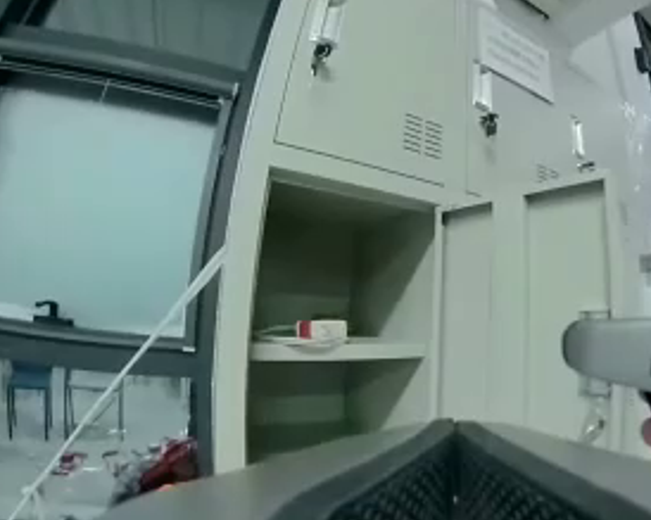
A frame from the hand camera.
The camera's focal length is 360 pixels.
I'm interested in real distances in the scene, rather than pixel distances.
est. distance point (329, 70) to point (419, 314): 40 cm.
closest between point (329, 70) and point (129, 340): Point (329, 70).
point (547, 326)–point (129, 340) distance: 106 cm.
